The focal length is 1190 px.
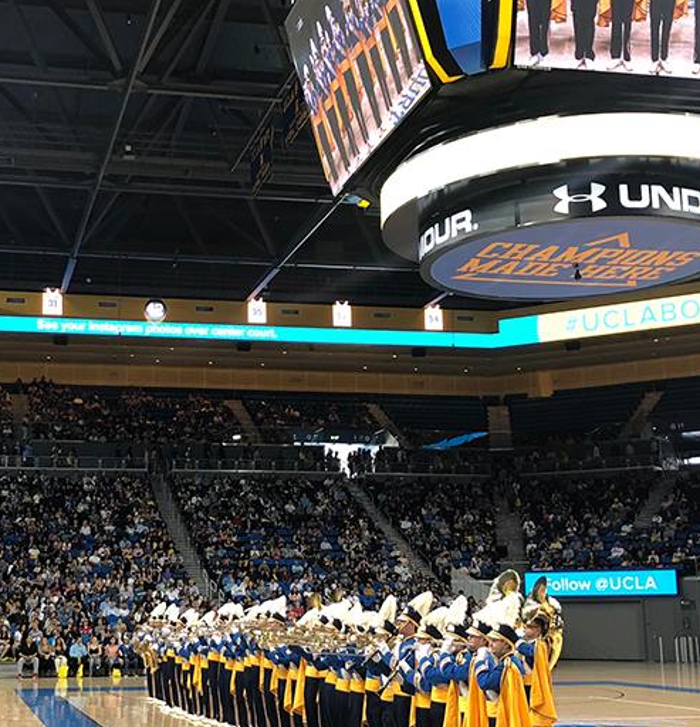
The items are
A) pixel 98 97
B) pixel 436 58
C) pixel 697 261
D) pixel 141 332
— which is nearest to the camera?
pixel 436 58

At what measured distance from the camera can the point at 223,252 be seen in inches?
1410

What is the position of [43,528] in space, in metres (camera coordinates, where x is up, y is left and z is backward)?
(-4.98, 9.23, -35.51)

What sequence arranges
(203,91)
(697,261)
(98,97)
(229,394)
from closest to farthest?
(697,261) → (203,91) → (98,97) → (229,394)

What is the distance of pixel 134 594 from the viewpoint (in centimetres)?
3230

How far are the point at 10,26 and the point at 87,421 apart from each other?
66.6ft

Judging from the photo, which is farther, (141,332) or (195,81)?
(141,332)

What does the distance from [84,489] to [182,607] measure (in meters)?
10.5

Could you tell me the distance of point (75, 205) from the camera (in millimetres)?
31715

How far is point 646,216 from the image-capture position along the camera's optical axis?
43.0 ft

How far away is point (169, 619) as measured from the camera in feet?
68.3

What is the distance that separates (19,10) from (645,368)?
29.3 metres

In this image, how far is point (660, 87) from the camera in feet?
43.6

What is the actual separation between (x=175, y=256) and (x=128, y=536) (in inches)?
382

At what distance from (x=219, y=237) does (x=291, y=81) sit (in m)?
16.2

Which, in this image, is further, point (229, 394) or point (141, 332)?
point (229, 394)

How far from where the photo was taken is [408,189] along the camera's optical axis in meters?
14.4

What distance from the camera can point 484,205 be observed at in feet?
44.9

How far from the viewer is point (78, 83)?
1922 centimetres

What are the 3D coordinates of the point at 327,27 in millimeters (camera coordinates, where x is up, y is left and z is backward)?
(4036, 276, -14393)

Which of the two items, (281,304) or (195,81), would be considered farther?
(281,304)

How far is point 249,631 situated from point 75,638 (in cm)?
1575

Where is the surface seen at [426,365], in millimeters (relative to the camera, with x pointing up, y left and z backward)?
(-84, -2876, -44886)
